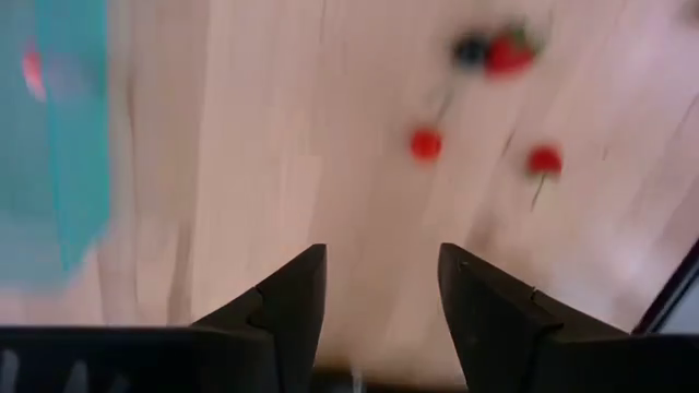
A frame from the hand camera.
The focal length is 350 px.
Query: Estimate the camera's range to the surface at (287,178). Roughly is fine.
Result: 28 cm from the camera.
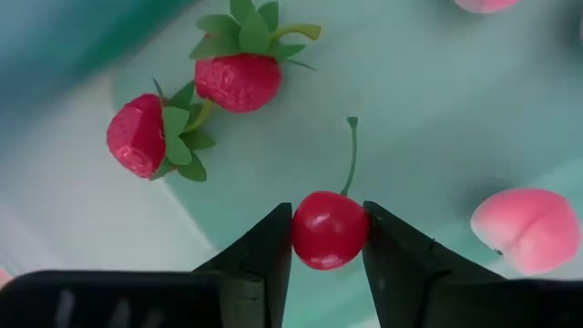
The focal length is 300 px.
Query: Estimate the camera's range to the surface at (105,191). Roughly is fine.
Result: 15 cm from the camera.
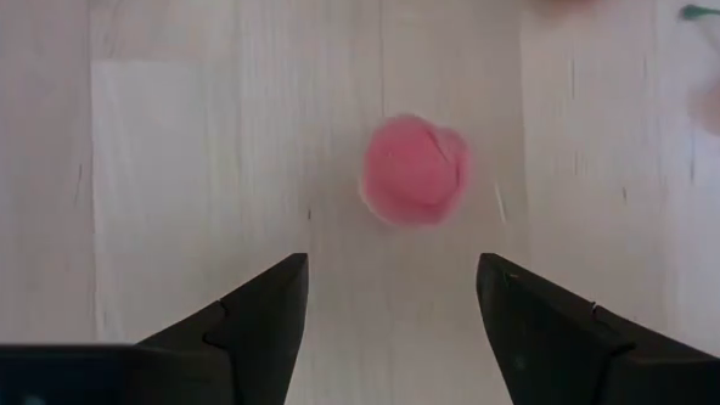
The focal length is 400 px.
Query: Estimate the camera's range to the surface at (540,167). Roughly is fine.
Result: 13 cm from the camera.
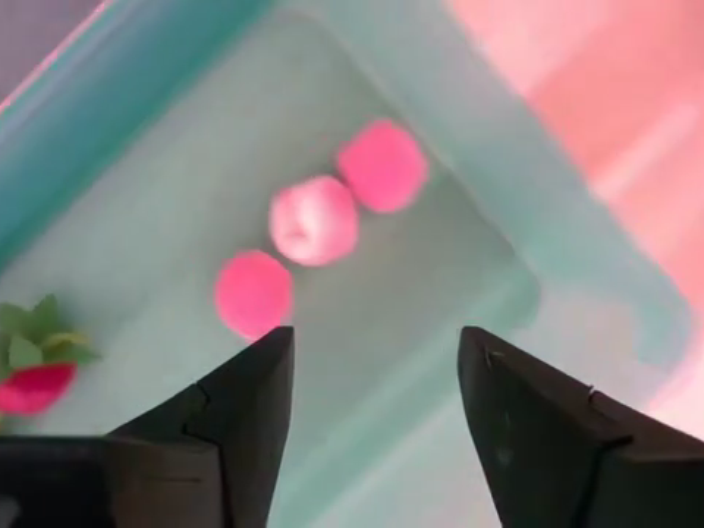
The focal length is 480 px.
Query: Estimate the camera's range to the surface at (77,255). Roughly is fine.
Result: 18 cm from the camera.
